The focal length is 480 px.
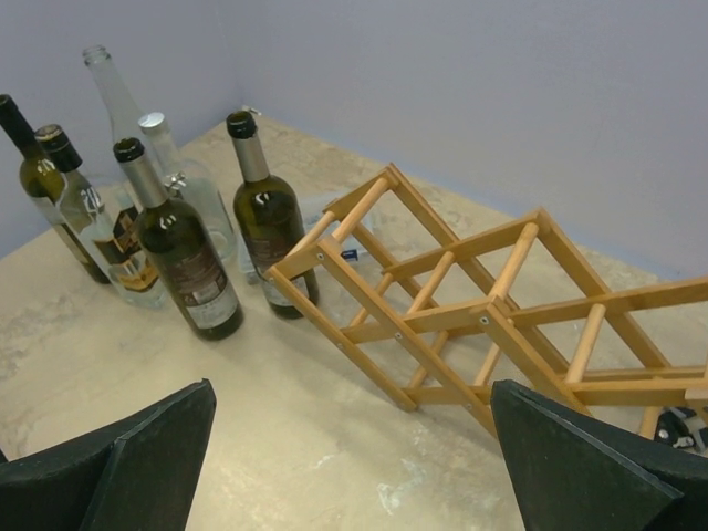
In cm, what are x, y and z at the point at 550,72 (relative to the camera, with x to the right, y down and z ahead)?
(24.4, -23.9, 59.1)

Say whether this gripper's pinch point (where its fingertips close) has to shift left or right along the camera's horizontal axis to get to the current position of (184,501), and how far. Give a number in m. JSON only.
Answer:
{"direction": "left", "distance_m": 0.042}

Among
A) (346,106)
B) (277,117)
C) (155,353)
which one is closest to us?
(155,353)

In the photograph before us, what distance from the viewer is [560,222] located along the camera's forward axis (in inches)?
28.09

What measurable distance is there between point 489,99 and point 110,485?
0.689m

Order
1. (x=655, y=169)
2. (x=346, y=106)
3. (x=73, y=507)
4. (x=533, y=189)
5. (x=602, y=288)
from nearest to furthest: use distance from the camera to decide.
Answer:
(x=73, y=507) < (x=602, y=288) < (x=655, y=169) < (x=533, y=189) < (x=346, y=106)

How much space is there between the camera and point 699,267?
0.611 m

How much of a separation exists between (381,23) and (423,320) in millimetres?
503

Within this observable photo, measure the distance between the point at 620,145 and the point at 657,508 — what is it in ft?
2.047

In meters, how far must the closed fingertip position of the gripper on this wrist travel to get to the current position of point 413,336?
0.301

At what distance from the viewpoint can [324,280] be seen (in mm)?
711

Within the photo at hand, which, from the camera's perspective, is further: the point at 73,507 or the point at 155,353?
the point at 155,353

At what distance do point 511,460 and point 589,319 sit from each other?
1.144 feet

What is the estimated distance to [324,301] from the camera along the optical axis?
0.684 metres

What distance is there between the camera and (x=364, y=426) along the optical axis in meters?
0.552

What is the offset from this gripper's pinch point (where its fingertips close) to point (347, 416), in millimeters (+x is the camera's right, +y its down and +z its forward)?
(-7, 140, 417)

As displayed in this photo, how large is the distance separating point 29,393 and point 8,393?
0.031 m

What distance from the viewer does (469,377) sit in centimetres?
58.0

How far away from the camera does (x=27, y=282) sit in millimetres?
773

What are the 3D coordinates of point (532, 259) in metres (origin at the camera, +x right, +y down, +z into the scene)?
(0.261, -0.009, 0.696)

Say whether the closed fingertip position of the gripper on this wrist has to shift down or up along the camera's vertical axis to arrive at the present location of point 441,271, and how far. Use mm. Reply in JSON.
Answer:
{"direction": "up", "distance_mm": 32}

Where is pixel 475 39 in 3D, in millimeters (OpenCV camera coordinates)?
(160, -299, 632)

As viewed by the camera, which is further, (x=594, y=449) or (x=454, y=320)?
(x=454, y=320)

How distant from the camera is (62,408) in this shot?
610 mm

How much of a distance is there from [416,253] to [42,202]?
1.688ft

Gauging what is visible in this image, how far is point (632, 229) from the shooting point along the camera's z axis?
25.39 inches

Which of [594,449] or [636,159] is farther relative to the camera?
[636,159]
